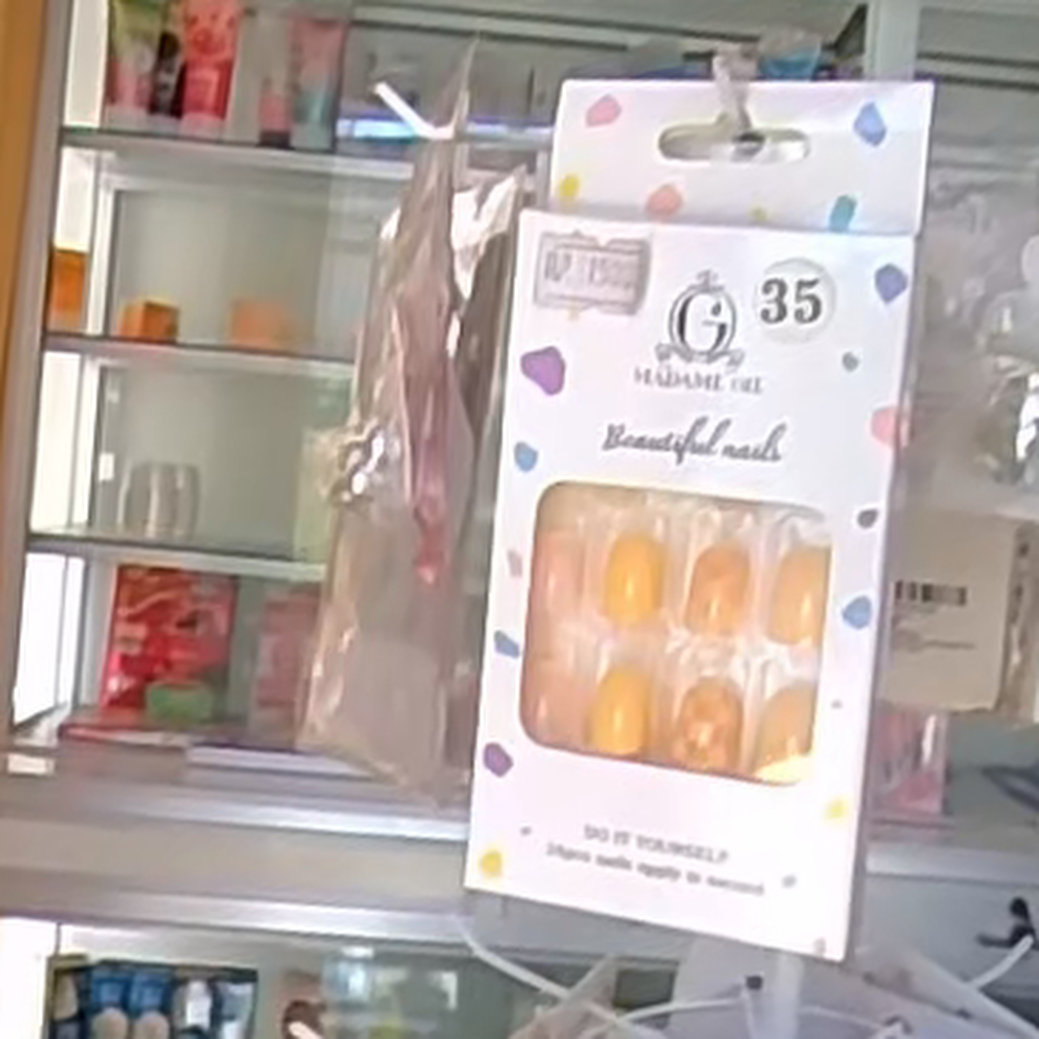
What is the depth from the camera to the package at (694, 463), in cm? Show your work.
Edges: (734, 83), (656, 927)
Actual span parallel to the image plane ≈ 14.5 cm
Apparent span = √((734 - 656)² + (927 - 83)²) = 848 px
Focal length ≈ 1680 px
Depth = focal length × actual span / apparent span = 1680 × 14.5 / 848 = 28.7 cm
